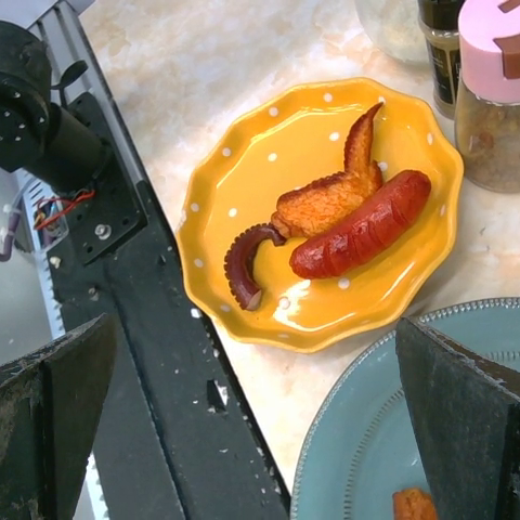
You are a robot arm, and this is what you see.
Are my finger tips less than 70 millimetres off from the pink lid?
no

In 3D, how far are the fingertips from the yellow dotted plate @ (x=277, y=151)?
227 millimetres

depth of the sausage @ (x=345, y=248)
272 millimetres

Is the sausage @ (x=345, y=248) to the gripper's left or to its right?
right

